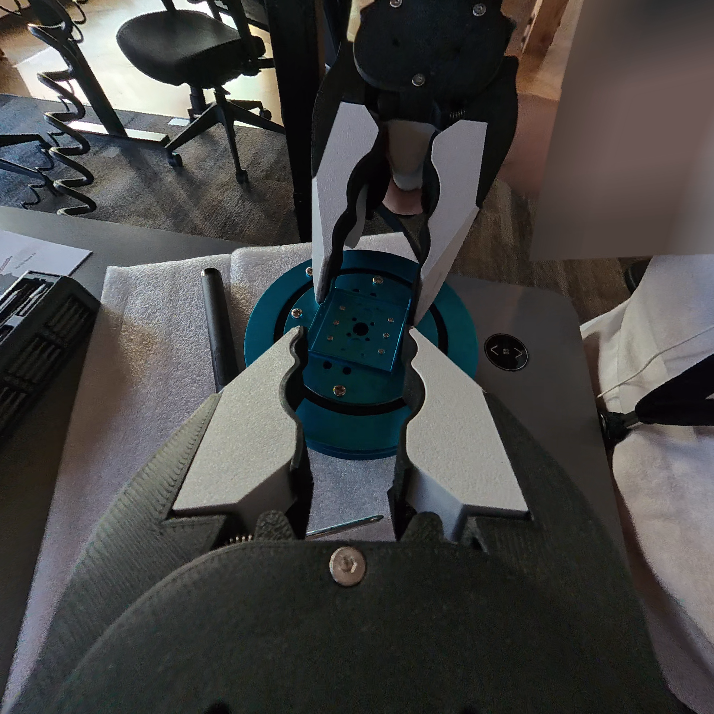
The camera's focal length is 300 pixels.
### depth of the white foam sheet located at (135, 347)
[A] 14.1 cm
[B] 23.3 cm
B

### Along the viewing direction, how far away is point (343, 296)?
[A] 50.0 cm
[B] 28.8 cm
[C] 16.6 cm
C

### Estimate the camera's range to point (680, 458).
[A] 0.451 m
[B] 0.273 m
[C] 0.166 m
C

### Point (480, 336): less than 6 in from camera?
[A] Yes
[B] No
B

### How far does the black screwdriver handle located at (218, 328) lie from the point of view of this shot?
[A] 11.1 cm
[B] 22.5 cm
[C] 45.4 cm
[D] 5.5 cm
B

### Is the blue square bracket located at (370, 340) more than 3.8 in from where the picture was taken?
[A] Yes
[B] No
A

